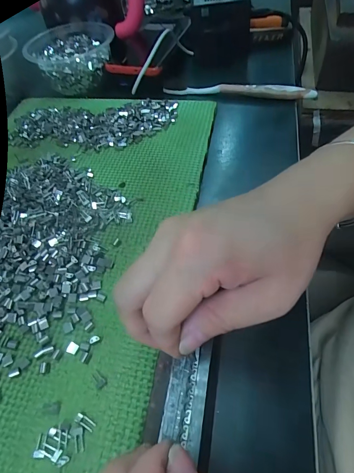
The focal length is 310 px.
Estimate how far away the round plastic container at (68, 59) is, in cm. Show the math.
Opposite edges: (22, 52), (110, 52)
True size ≈ 11.8 cm
Size in pixels = 110 - 22 = 88 px
Distance from the camera = focal length · true size / size in pixels = 310 · 11.8 / 88 = 41.6 cm
